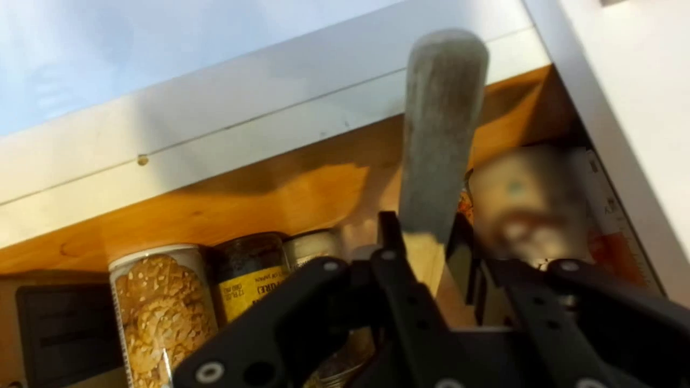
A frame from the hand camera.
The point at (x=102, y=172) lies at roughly 170 mm from the camera.
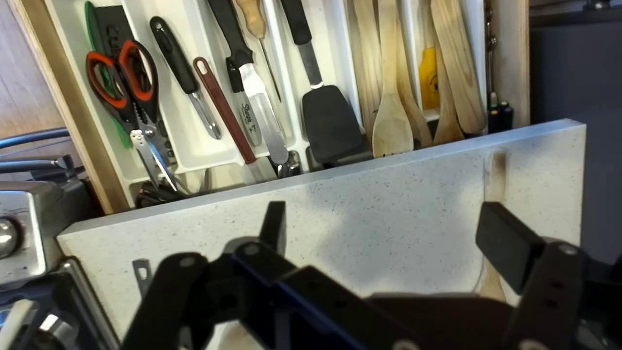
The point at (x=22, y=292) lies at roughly 471 mm from the camera.
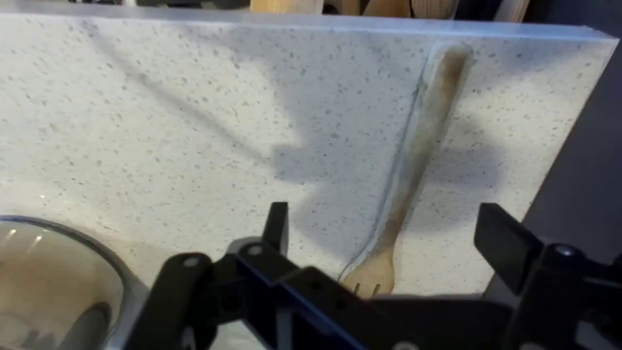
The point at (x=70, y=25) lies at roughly 206 mm from the camera.
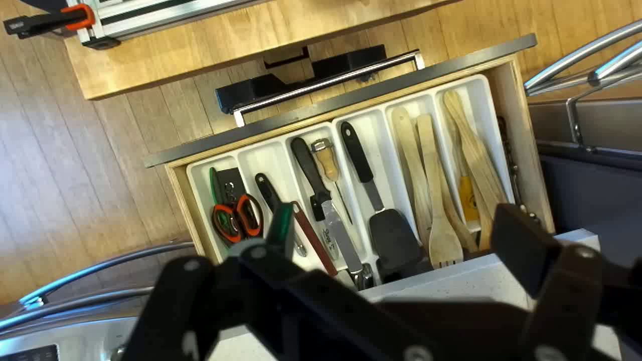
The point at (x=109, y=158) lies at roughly 1444 mm from the camera.
